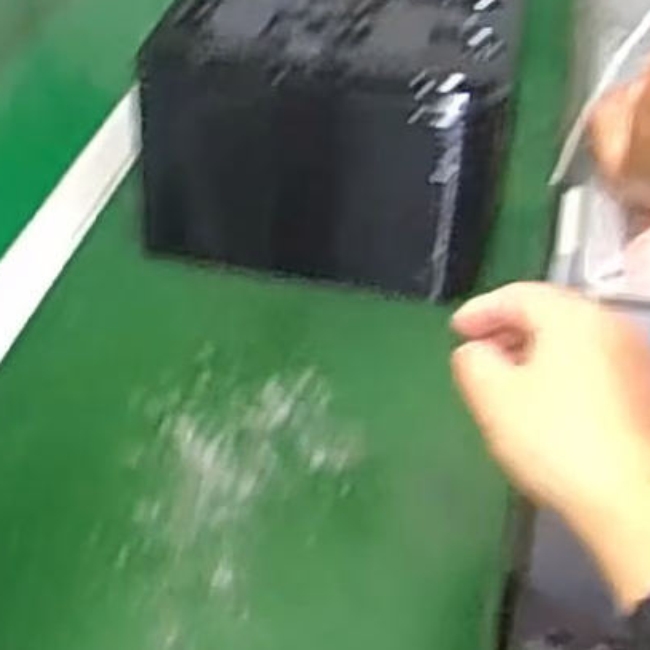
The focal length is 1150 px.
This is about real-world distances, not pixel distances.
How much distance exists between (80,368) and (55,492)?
0.301 feet

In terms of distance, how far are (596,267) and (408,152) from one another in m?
0.146

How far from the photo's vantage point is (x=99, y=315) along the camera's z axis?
68.9cm

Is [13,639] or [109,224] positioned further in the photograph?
[109,224]

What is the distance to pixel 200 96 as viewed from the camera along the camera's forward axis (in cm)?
70.2

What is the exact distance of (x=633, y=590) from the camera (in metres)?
0.381

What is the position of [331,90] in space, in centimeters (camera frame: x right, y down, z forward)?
(0.4, -13.5, 65.8)

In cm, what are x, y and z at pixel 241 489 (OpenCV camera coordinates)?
(-4.3, 8.4, 59.2)

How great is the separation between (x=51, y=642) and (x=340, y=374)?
22.2 centimetres

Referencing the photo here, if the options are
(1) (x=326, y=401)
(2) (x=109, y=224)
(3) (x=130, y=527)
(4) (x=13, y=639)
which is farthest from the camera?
(2) (x=109, y=224)

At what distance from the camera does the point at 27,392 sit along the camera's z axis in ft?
2.095

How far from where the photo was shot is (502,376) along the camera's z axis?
43.9 cm

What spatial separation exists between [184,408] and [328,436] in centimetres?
8.2

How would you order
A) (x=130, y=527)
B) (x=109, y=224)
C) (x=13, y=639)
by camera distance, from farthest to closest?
(x=109, y=224)
(x=130, y=527)
(x=13, y=639)

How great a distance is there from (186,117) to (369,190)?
0.413 feet

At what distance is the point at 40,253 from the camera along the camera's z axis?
29.22 inches

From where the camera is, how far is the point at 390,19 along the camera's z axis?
0.681 meters

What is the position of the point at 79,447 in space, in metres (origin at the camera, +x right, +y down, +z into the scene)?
(-0.130, 0.065, 0.608)

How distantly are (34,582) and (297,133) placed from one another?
0.299 m

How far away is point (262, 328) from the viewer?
0.685m

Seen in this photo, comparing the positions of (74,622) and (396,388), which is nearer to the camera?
(74,622)

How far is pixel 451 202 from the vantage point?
67.9 cm
